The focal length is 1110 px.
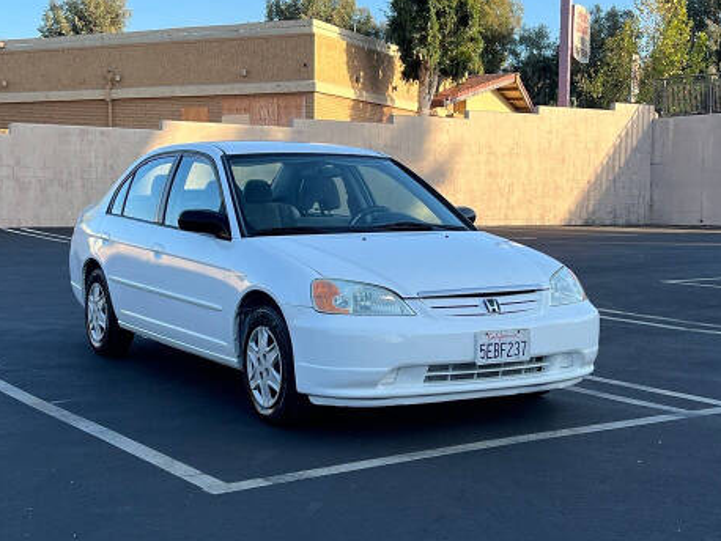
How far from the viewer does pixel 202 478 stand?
520cm

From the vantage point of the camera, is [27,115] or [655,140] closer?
[655,140]

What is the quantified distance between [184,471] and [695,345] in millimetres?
5565

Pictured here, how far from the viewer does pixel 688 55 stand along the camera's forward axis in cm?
5740

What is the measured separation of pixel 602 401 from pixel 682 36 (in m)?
50.2

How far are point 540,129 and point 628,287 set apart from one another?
724 inches

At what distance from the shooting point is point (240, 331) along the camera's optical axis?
657 centimetres

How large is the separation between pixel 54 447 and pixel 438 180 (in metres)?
25.3

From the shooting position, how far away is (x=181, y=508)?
15.6 ft

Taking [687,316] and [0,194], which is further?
[0,194]

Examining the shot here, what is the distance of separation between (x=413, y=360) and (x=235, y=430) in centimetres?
115

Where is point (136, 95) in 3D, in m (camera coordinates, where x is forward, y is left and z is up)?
(40.94, 8.17, 6.39)

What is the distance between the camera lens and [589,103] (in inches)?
2390

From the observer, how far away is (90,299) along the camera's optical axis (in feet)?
28.9

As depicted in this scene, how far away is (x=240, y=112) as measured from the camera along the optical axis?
131ft

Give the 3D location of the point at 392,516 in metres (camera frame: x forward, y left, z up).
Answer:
(4.64, -0.14, -1.03)

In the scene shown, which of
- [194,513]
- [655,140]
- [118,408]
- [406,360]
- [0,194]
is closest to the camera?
[194,513]

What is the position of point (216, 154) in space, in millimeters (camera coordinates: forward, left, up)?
(7492, 963, 773)

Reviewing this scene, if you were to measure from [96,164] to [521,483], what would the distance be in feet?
75.4

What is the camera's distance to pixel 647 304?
12466 mm

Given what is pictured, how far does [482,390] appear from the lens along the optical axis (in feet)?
19.6

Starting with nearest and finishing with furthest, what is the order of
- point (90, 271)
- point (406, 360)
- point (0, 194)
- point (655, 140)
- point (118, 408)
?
1. point (406, 360)
2. point (118, 408)
3. point (90, 271)
4. point (0, 194)
5. point (655, 140)

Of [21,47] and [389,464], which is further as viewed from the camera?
[21,47]
